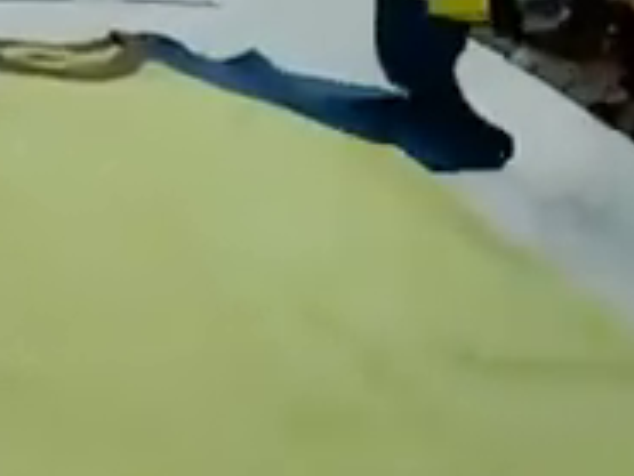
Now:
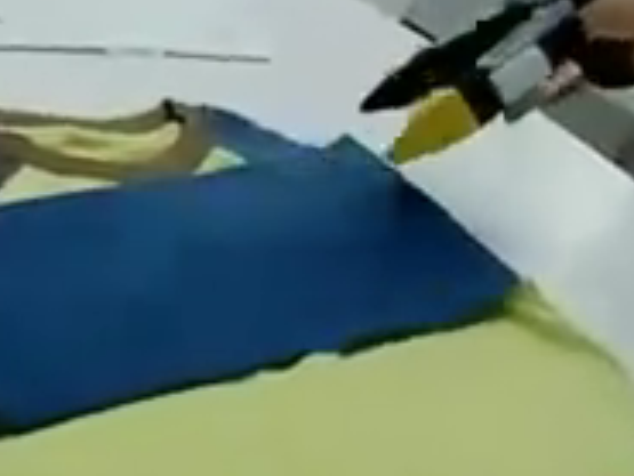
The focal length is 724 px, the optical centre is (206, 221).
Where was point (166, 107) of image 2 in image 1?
[112, 35]
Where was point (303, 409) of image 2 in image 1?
[185, 215]
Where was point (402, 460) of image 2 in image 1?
[261, 251]
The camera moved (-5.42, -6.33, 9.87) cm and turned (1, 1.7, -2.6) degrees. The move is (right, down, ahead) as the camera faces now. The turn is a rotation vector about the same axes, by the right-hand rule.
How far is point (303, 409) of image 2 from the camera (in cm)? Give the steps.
In image 1: (185, 215)
Lens distortion: small
Without the rotation = (185, 215) rotated by (-1, -1.7, 2.6) degrees = (163, 226)
Shift in y = 226 - 409 = -183 px
Pixels from centre = 226 - 221 = 5 px
Depth = (focal length · move down - pixels from centre · move ahead) / shift = (724 · (-6.33) - 5 · 9.87) / (-183) = (-4582.92 - 49.35) / (-183) = -4632.27 / (-183) = 25.3 cm
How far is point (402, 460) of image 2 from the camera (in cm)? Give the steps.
In image 1: (261, 251)
Lens distortion: too large to triangulate
Depth ≈ 23.9 cm
